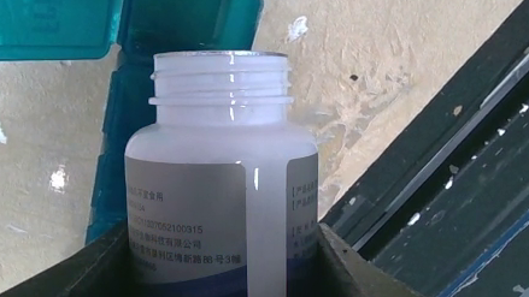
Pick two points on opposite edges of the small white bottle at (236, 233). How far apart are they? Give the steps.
Actual span ≈ 4.4 cm
Edges: (130, 233), (312, 233)
Span in the image = 312 - 130 = 182 px
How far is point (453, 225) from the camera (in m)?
0.239
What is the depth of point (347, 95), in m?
0.189
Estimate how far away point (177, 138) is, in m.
0.105
